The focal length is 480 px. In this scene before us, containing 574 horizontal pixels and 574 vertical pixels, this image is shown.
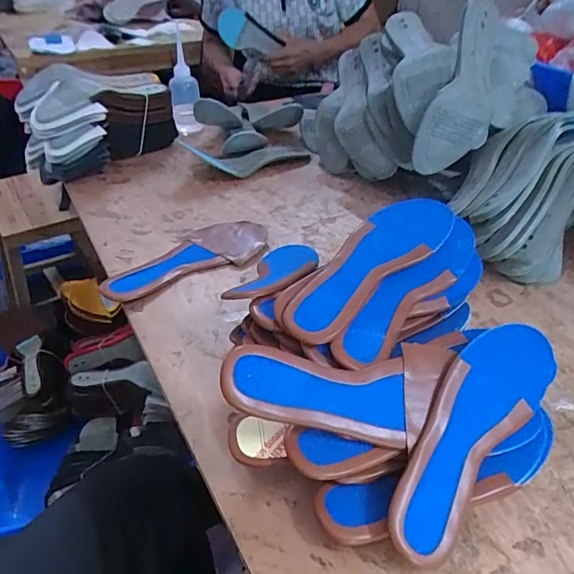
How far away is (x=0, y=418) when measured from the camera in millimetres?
1135

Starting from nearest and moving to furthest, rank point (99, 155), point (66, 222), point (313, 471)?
point (313, 471) < point (99, 155) < point (66, 222)

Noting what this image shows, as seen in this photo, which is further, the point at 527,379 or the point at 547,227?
the point at 547,227

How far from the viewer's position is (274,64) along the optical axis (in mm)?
1129

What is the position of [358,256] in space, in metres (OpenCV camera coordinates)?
(0.067, -0.028, 0.452)

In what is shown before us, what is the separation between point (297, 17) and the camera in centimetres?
112.9

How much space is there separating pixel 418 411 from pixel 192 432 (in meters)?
0.195

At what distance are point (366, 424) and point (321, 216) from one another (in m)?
0.405

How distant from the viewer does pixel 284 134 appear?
3.203ft

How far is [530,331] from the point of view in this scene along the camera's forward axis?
0.414 m

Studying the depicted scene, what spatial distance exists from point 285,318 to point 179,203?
388 mm

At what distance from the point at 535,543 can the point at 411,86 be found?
0.529m

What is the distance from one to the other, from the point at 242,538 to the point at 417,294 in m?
0.258

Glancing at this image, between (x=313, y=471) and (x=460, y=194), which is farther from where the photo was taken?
(x=460, y=194)

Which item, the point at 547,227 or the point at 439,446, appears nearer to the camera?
the point at 439,446

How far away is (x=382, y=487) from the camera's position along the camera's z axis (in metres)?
0.364

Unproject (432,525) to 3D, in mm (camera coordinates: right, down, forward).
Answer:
(102, 168, 337)

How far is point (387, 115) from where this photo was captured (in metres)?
0.680

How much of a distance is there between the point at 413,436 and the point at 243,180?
1.776 feet

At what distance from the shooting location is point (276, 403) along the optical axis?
346 millimetres

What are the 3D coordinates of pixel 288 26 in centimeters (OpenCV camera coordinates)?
(0.4, -62.4, 114.9)

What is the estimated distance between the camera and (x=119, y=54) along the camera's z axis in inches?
65.53

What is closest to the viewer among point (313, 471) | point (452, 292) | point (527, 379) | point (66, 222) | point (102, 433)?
point (313, 471)
